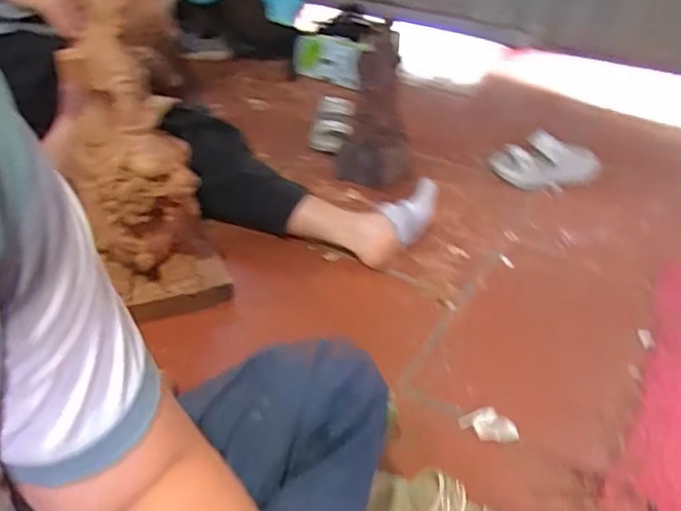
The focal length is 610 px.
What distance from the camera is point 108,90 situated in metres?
0.845

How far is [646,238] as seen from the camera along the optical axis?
51.94 inches

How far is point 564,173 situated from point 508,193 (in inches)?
5.83

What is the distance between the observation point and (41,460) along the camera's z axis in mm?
273

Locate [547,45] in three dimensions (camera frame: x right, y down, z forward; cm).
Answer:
(70.3, -71.5, 208.7)

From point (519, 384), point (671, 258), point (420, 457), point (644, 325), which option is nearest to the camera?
point (420, 457)

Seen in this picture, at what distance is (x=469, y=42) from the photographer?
2.218 m

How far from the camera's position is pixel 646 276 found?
48.15 inches

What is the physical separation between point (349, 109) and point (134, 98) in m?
0.745

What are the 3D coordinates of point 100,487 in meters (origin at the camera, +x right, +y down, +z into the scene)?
(-0.123, 0.119, 0.314)

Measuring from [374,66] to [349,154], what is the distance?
0.204 m

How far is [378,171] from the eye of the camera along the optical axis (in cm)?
137.2

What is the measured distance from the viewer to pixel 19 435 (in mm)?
262

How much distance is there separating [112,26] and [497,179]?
3.158 ft

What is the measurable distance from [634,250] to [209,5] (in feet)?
4.752

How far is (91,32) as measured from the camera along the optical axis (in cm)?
83.3

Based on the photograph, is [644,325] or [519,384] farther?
[644,325]

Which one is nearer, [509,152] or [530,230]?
[530,230]

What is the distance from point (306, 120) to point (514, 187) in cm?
56.5

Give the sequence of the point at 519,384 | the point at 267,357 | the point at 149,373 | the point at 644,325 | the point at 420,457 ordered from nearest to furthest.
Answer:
1. the point at 149,373
2. the point at 267,357
3. the point at 420,457
4. the point at 519,384
5. the point at 644,325

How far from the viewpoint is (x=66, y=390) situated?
0.256m

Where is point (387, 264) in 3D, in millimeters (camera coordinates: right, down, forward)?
(87, 16, 1133)
